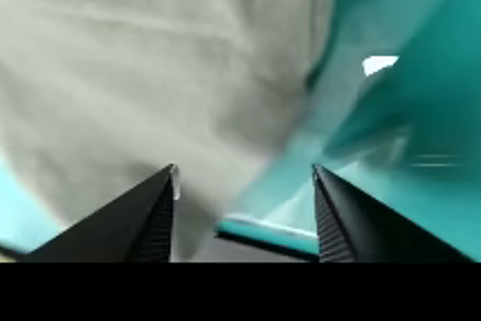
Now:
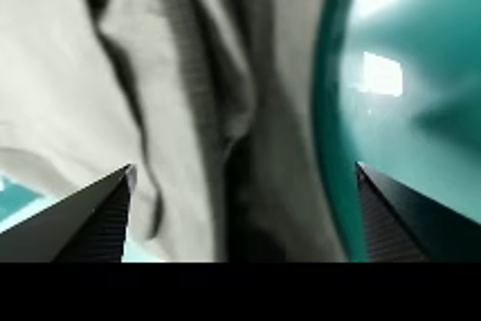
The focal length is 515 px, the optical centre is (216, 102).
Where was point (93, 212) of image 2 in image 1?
on the gripper
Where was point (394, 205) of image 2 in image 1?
on the gripper
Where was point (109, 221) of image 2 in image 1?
on the gripper
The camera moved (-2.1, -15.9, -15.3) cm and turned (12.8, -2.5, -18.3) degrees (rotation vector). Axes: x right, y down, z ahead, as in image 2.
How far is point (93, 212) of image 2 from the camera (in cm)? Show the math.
Match in image 1: it moves with the camera, so can't triangulate
Depth ≈ 13.2 cm
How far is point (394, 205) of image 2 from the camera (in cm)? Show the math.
Match in image 1: it moves with the camera, so can't triangulate
Depth ≈ 14.3 cm
